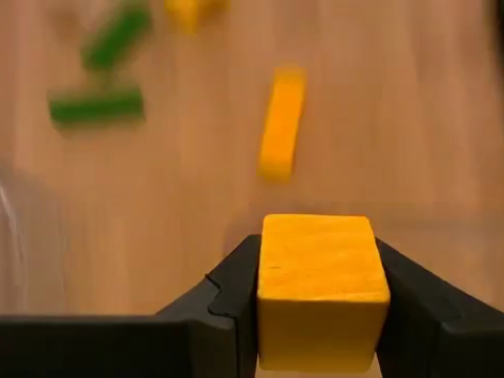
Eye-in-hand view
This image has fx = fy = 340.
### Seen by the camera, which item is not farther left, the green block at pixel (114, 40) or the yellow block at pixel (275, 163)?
the yellow block

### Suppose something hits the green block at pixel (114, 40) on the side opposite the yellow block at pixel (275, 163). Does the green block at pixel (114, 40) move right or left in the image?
right

